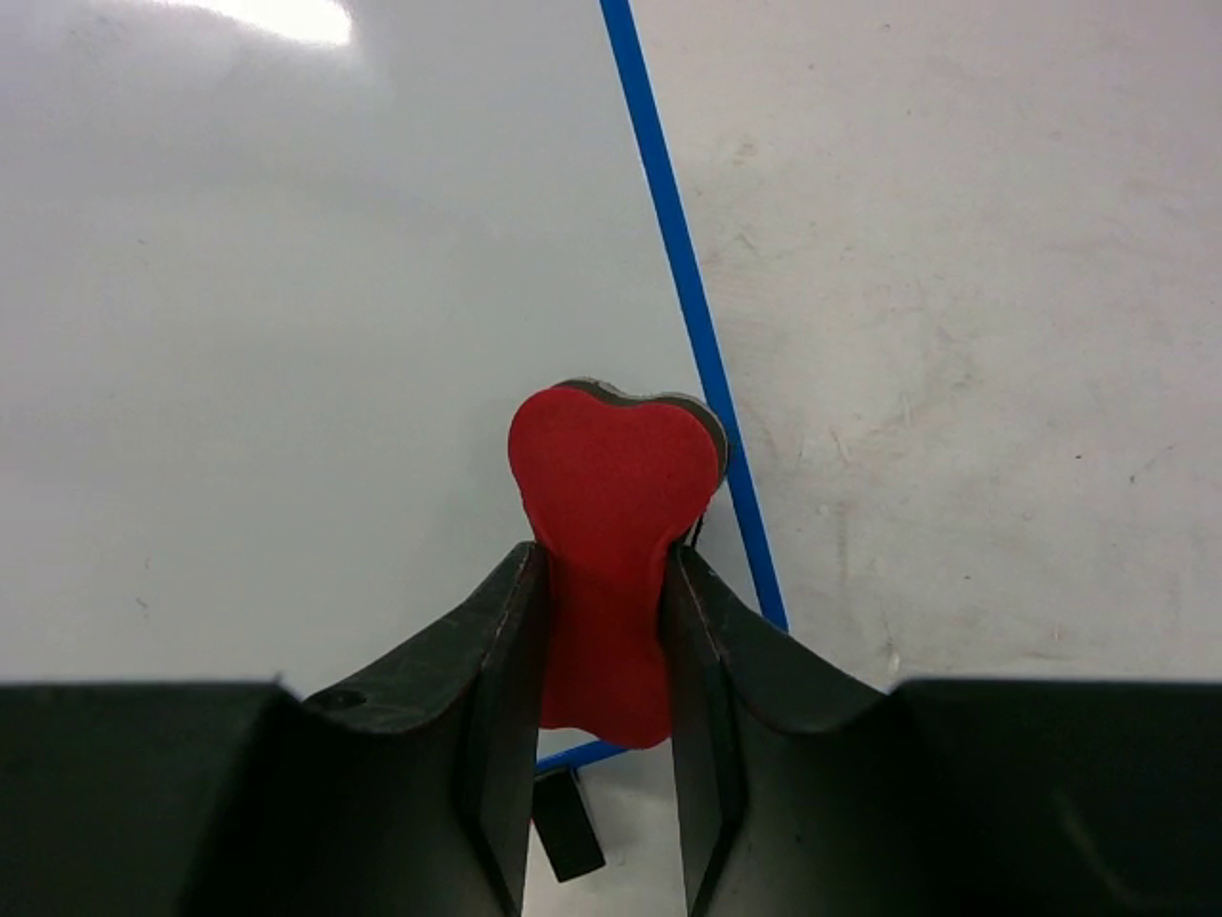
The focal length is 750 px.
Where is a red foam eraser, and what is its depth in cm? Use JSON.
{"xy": [617, 472], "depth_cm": 13.4}
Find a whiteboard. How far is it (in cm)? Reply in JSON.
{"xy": [312, 234], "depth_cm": 15.9}
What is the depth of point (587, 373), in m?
0.171
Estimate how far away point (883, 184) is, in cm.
28.6
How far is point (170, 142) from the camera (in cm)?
15.3
